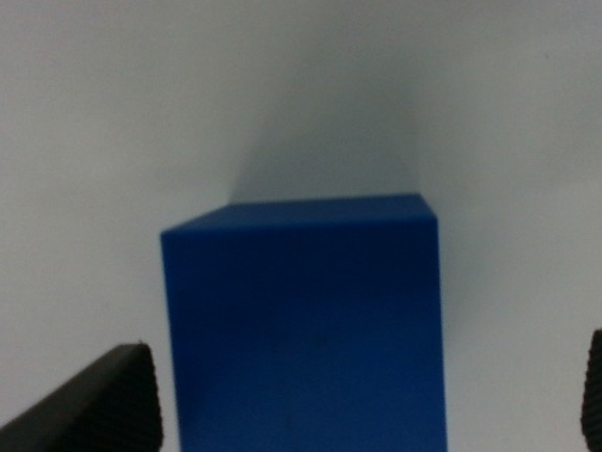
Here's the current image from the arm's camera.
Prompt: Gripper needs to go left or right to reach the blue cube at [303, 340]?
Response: left

